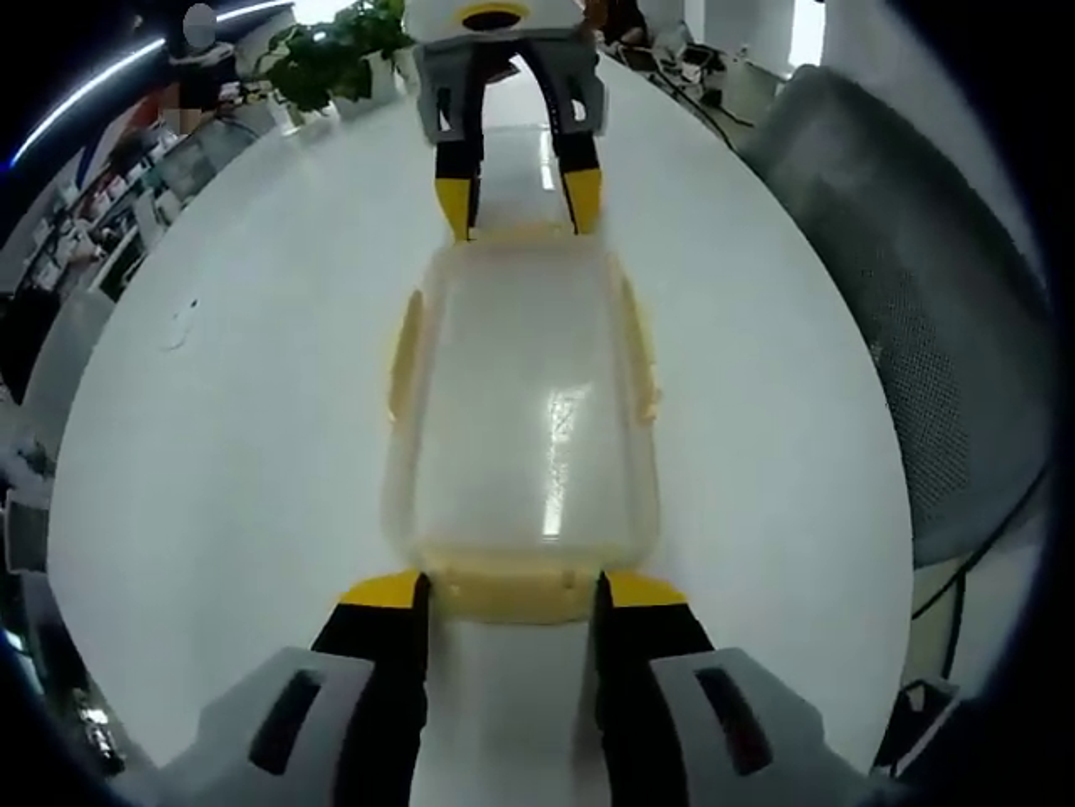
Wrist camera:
Prompt: The container at (521, 479) width (cm)? Answer in a sentence.
Response: The real width of the container at (521, 479) is roughly 11.1 centimeters.

Prompt: Find the depth of the container at (521, 479). Answer in cm. Answer in a sentence.
Response: The container at (521, 479) has a depth from the camera of 13.3 centimeters.

